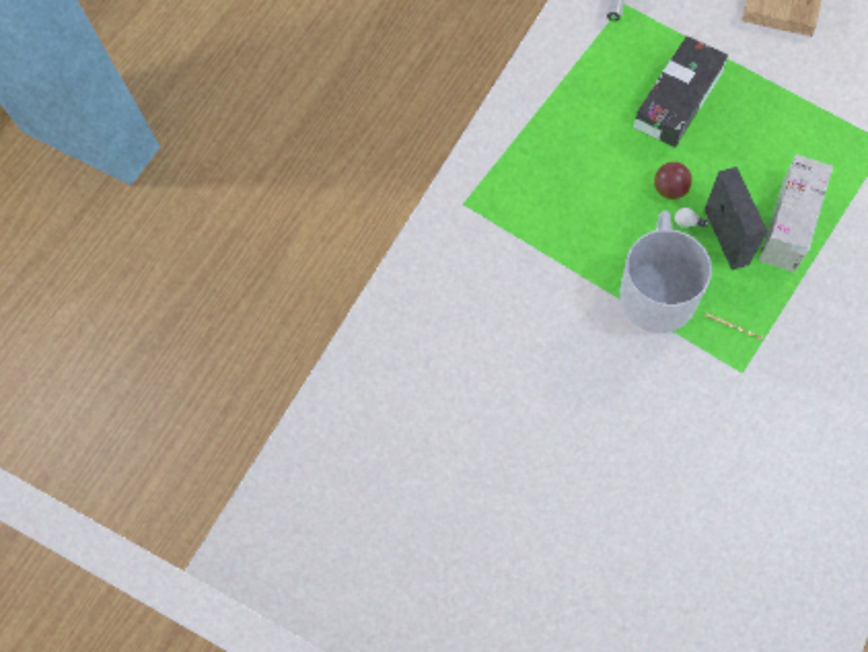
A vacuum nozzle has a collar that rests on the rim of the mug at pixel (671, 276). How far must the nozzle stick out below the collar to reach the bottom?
~7.1 centimetres.
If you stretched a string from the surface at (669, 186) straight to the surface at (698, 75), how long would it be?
~15.6 centimetres.
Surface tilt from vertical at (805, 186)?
~90°.
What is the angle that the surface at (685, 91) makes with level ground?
~0°.
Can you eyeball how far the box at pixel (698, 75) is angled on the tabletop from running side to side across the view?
~58°.
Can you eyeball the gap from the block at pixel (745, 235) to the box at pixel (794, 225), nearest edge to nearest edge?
~1.1 centimetres.
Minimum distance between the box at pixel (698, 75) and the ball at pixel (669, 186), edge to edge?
~3.6 centimetres.
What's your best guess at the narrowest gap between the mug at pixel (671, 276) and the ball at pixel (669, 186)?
~3.8 centimetres.
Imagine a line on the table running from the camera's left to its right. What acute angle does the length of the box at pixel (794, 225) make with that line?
~68°.
